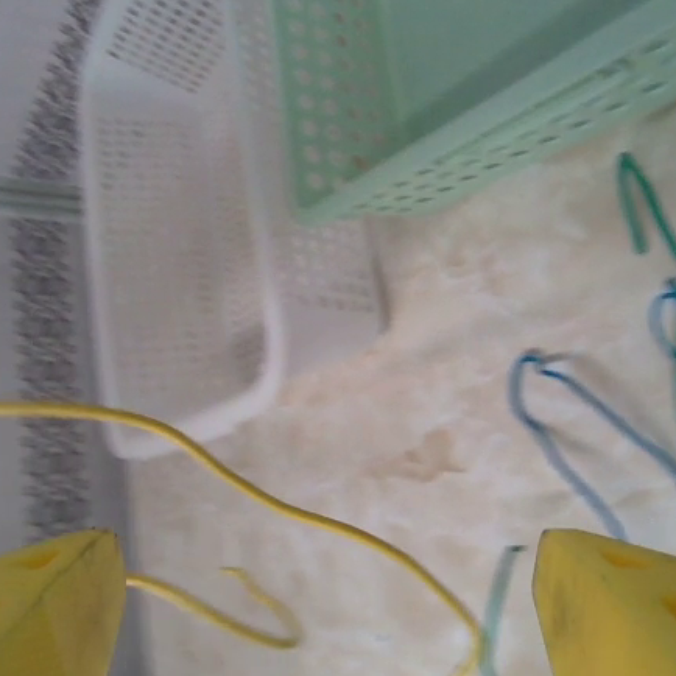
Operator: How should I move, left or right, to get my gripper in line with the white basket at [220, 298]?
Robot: Left.
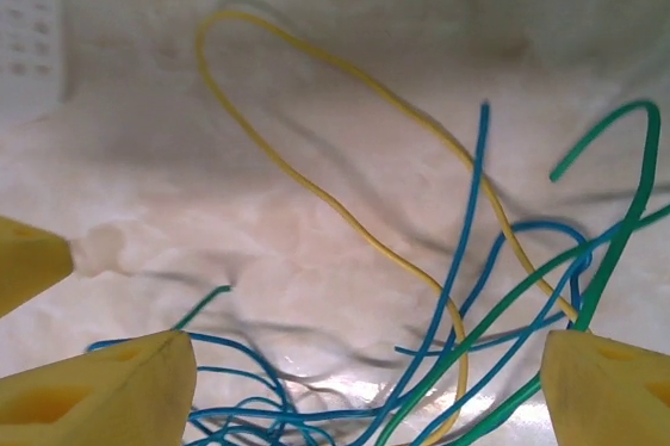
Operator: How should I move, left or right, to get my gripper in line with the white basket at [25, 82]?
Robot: Left.
